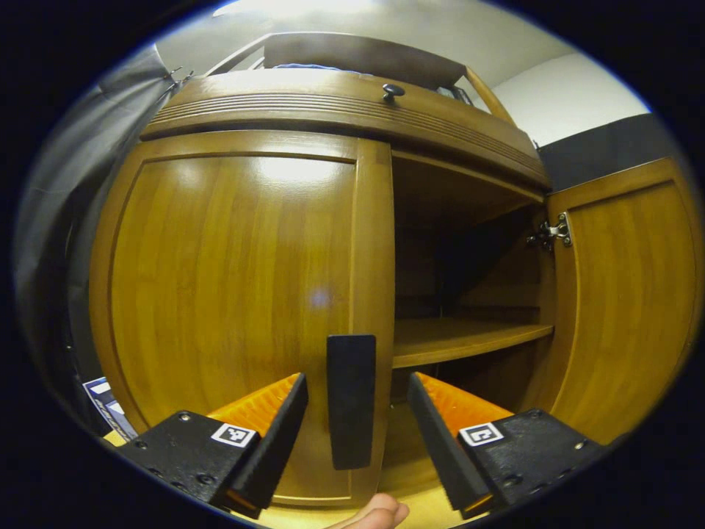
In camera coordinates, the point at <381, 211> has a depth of 165 mm.
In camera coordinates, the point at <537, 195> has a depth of 239 mm.
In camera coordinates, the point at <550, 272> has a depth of 237 mm.
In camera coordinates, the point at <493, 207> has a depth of 301 mm.
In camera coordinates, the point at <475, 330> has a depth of 267 mm.
